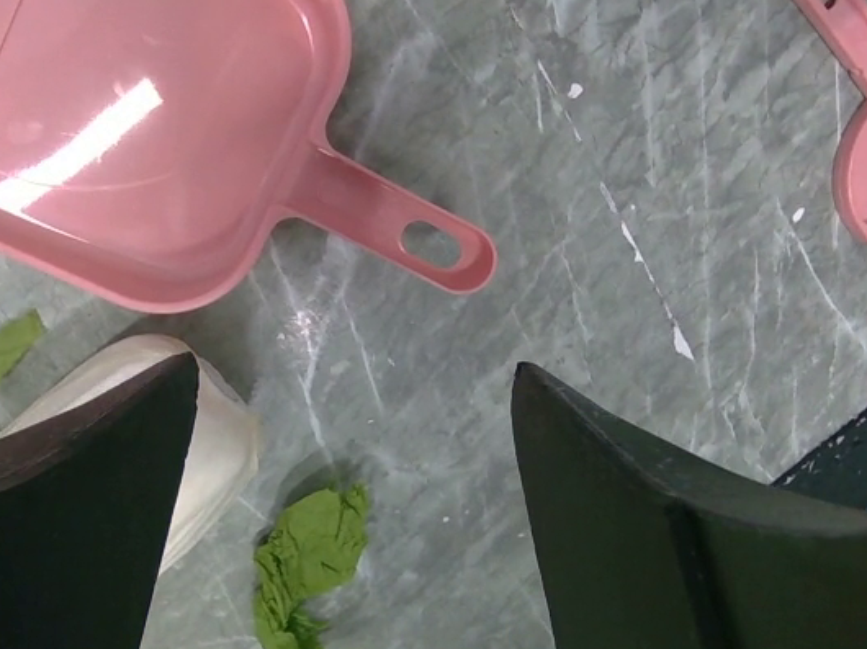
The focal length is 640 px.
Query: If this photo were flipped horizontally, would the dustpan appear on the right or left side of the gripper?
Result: Right
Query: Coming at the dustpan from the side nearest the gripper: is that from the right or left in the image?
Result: Right
